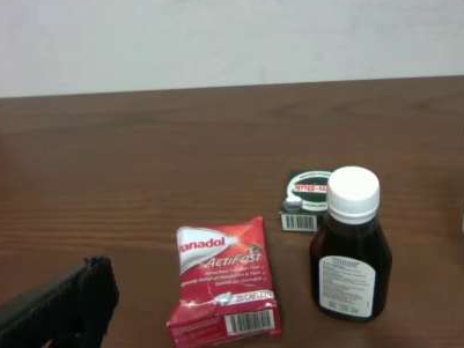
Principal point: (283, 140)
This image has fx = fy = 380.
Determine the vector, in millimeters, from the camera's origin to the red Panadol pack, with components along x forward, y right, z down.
(237, -37, 108)
